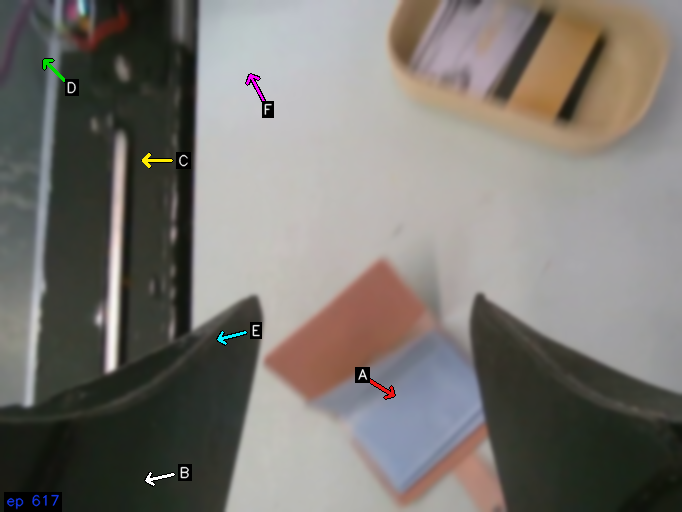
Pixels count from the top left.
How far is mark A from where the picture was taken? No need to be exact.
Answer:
335 mm
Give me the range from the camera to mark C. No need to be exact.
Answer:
403 mm
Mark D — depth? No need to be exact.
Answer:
438 mm
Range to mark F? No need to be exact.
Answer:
399 mm
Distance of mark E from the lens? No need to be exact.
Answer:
109 mm
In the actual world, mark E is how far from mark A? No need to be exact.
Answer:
250 mm
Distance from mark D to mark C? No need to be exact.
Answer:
148 mm
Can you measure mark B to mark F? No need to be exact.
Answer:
379 mm
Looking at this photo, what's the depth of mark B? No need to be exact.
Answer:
74 mm
